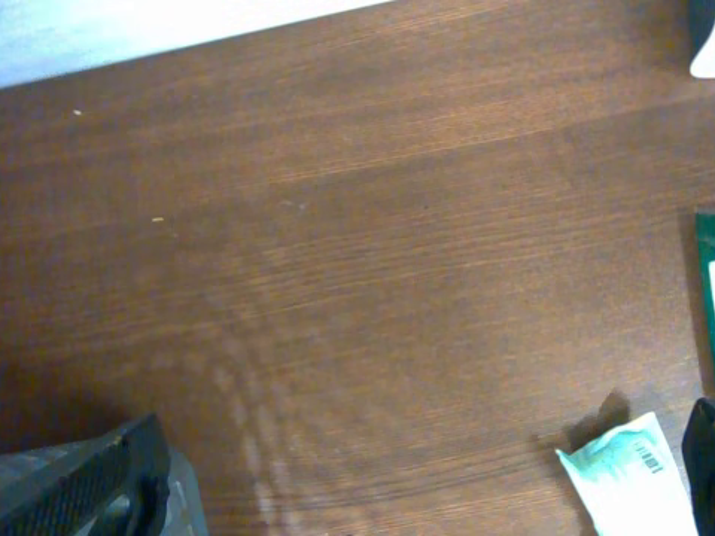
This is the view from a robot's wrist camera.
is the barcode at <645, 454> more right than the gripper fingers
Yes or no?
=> Yes.
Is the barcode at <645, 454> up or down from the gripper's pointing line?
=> Down.
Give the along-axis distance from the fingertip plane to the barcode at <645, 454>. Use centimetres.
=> About 18.0 centimetres.
